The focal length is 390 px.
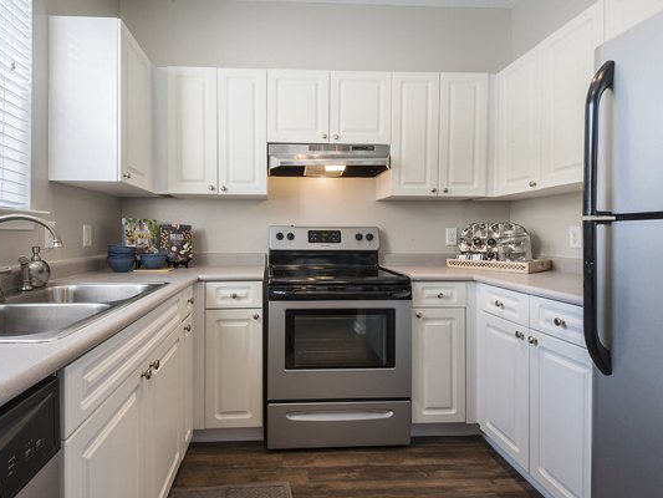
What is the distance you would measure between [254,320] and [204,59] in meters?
1.75

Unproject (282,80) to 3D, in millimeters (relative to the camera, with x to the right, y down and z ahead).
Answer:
(-288, -992, 2274)

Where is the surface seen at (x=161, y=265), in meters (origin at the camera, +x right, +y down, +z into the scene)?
(-0.97, 0.10, 2.18)

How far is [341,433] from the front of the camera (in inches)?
77.9

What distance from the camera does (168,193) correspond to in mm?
2263

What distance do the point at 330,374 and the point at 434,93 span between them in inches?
68.9

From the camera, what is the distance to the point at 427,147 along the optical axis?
2400 millimetres

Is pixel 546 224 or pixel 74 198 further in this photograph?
pixel 546 224

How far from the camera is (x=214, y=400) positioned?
1991mm

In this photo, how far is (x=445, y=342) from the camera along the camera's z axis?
2.08 meters

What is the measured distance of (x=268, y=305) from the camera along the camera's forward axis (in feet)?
6.47

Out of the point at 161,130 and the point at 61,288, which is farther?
the point at 161,130

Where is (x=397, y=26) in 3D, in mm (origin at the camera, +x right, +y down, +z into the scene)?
(447, -1515, 2658)

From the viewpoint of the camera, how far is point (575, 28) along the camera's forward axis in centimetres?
174

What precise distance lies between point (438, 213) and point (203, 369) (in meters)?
1.82

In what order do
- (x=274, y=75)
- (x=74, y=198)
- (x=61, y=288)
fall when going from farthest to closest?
(x=274, y=75) → (x=74, y=198) → (x=61, y=288)

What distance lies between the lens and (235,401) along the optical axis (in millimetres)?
2004

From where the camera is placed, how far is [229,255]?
2585 mm

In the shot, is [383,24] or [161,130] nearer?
[161,130]

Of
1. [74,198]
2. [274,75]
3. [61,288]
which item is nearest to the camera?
[61,288]

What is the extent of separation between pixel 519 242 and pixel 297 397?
5.14ft

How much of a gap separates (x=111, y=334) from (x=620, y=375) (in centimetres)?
132

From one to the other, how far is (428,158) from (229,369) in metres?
1.68
